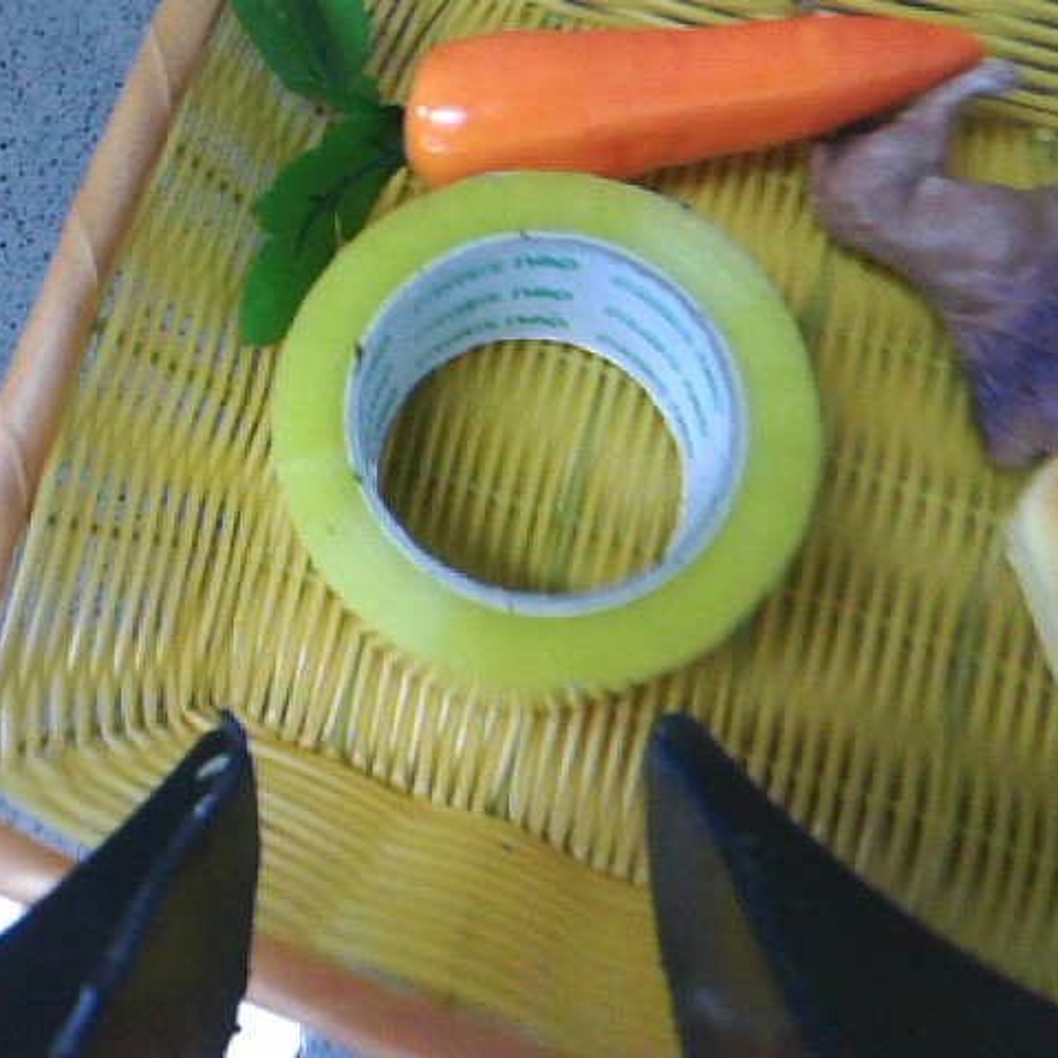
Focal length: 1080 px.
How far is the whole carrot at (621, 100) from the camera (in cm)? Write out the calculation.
Physical span ≈ 12.9 cm
Edges: (406, 113), (939, 83)
Span in the image = sqrt((939 - 406)^2 + (113 - 83)^2) = 534 px
Distance from the camera = focal length * physical span / span in the image = 1080 * 12.9 / 534 = 26.1 cm
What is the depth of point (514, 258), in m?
0.242
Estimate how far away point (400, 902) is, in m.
0.204
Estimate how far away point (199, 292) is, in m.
0.250
